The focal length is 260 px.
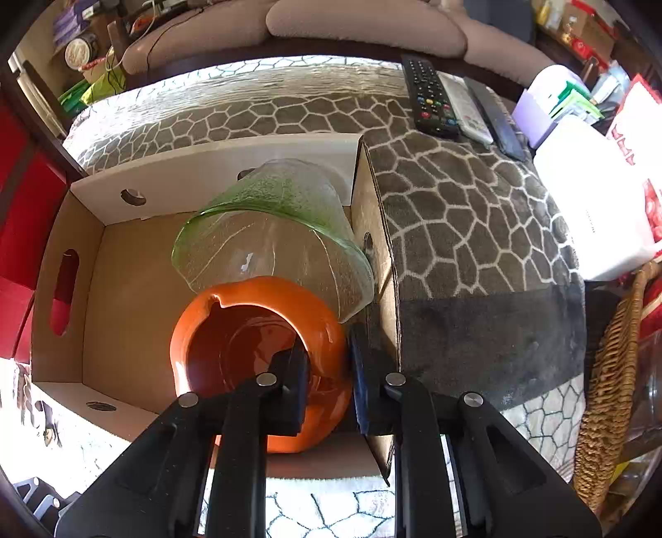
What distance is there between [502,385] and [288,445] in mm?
159

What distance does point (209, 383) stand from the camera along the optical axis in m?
0.103

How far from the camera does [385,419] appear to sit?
0.066 meters

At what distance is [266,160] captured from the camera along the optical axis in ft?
0.474

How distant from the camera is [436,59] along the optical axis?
0.425 metres

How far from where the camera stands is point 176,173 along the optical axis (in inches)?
5.67

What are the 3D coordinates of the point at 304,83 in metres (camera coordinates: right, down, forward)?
(-0.030, -0.225, 0.255)

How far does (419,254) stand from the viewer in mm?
179

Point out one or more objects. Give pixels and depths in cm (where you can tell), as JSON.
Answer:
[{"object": "orange ceramic bowl", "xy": [248, 331], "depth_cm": 13.0}, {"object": "tilted green glass plate", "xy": [272, 232]}]

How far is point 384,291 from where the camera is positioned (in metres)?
0.113

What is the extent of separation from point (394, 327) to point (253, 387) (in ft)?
0.196

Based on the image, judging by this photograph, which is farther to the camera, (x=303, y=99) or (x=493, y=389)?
(x=303, y=99)

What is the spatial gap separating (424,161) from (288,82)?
0.657 ft

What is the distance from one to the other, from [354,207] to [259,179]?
3.49 inches

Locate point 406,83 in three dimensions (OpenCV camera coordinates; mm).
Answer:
(95, -226, 245)

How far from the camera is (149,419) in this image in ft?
0.389

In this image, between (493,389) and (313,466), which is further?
(493,389)

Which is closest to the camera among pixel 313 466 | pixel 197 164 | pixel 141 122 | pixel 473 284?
pixel 313 466
